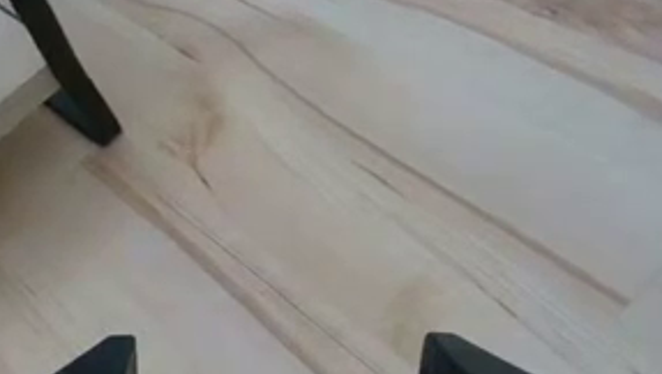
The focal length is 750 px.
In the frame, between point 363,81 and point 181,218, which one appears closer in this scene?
point 181,218

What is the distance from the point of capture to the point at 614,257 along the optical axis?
0.22 meters

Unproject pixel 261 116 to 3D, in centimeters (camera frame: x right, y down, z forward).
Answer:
(-2.6, -2.6, 28.2)

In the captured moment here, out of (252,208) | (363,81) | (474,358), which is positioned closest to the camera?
(474,358)

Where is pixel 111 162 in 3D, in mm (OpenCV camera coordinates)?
(-84, -10, 282)

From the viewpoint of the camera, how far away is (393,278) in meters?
0.23

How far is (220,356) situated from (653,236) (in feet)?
0.42

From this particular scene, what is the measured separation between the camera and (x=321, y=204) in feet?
0.83

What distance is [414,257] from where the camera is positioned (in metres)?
0.23

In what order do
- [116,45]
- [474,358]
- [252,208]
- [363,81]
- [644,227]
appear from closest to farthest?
[474,358] < [644,227] < [252,208] < [363,81] < [116,45]

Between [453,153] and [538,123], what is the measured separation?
1.12 inches

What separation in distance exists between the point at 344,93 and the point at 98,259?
0.11 meters

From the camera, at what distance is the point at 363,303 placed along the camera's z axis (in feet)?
0.75

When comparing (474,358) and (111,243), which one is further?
(111,243)

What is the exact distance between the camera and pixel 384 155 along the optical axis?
261 mm

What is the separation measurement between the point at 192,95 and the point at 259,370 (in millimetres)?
123

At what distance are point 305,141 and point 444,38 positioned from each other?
0.07m

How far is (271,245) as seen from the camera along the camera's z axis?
0.806 feet

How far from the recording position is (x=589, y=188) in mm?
240

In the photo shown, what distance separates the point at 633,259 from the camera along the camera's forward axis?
0.732 feet

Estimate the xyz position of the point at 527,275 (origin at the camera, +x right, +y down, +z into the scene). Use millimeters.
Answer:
(55, 26, 225)

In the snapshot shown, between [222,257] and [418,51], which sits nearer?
[222,257]

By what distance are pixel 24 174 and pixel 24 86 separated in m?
0.04
